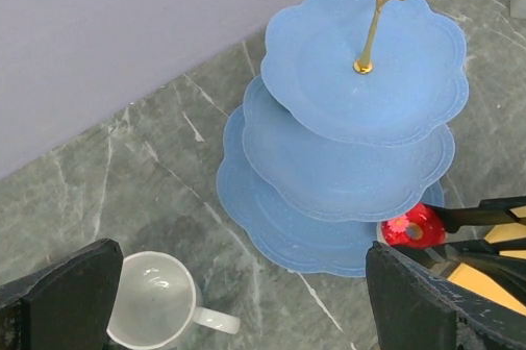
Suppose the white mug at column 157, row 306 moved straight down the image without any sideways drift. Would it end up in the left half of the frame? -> Yes.
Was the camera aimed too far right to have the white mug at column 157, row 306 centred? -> Yes.
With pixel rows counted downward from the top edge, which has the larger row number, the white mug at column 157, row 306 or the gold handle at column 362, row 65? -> The white mug.
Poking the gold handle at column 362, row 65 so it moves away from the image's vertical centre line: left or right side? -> Left.
